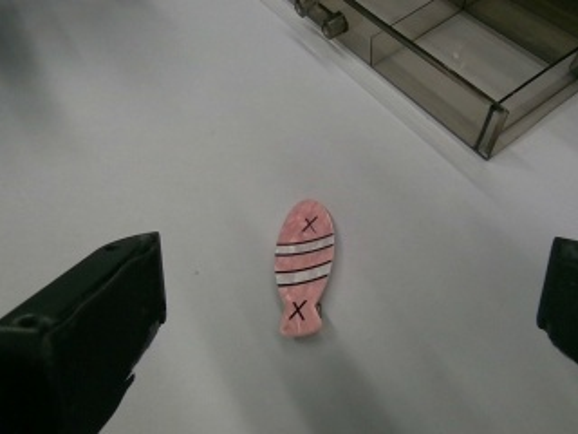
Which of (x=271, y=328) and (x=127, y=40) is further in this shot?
(x=127, y=40)

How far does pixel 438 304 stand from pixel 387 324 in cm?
2.0

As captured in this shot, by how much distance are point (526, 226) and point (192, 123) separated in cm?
16.0

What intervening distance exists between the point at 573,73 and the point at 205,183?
173 mm

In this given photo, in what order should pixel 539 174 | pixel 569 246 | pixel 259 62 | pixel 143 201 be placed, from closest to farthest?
pixel 569 246
pixel 539 174
pixel 143 201
pixel 259 62

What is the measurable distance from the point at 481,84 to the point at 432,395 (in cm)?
14.5

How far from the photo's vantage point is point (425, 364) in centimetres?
13.2

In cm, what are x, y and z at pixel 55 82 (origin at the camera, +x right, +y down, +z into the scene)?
(-13.5, -7.8, 23.3)

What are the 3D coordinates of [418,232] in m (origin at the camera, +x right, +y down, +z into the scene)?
(0.052, 0.006, 0.155)

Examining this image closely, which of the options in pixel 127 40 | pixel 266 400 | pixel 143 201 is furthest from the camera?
pixel 127 40

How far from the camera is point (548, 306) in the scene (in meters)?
0.084

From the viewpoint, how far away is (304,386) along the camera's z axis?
0.134m

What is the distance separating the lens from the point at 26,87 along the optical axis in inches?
9.23

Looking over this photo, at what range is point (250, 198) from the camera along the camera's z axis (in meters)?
0.175

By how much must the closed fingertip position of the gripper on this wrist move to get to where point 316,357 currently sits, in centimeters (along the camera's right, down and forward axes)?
(-0.5, 4.3, 2.6)

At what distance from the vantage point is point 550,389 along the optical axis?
0.122m

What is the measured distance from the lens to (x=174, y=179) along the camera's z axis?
186 millimetres

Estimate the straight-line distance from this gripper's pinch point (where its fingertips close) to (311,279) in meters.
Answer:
0.039

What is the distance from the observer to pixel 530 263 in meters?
0.143

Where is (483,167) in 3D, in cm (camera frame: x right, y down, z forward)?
(8.4, -2.2, 16.5)

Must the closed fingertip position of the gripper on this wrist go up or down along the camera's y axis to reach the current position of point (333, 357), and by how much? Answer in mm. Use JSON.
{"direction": "down", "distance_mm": 43}

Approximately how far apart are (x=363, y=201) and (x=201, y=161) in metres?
0.079

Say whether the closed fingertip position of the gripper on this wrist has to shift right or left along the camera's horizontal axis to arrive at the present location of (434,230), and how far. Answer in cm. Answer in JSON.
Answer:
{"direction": "right", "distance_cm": 4.3}

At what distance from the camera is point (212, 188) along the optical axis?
0.181 meters

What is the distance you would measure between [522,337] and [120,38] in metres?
0.265

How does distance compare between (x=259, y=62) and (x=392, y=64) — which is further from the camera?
(x=259, y=62)

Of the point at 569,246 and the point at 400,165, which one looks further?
the point at 400,165
